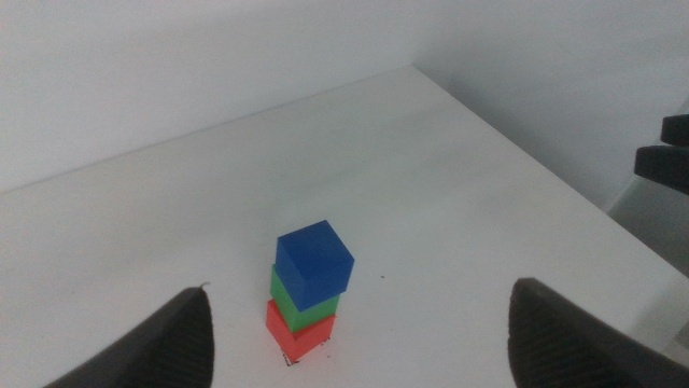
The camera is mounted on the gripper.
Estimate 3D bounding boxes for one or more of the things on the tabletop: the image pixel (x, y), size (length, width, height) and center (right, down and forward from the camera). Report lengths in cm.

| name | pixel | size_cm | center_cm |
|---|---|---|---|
| red cube | [294, 345] | [6.6, 3.0, 6.2] | [-4.6, 14.4, 48.8] |

